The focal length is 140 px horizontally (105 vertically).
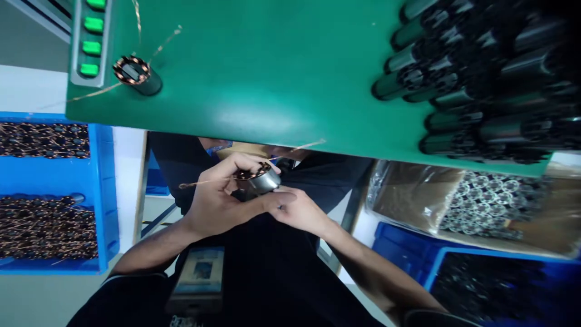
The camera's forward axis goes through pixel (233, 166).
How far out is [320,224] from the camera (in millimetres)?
255

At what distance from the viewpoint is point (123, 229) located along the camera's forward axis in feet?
1.59

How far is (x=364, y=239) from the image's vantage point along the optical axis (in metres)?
0.51

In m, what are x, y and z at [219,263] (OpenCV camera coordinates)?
(-0.024, 0.215, 0.241)

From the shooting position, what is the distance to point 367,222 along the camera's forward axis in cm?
50.9

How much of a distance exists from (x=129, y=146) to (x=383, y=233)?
0.93 metres

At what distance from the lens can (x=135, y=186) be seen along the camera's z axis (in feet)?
1.52

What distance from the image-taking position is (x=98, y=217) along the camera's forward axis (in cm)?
39.7

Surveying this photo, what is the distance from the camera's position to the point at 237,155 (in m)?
0.15

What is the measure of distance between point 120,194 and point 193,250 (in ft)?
1.22

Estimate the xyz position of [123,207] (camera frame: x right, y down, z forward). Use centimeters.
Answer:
(-36.6, 18.2, 47.9)

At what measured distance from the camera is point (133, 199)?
47.1cm

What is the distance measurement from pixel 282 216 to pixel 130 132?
20.24 inches

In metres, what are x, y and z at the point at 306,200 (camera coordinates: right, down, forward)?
(0.139, 0.089, 0.277)

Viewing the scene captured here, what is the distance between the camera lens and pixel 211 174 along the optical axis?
0.15m
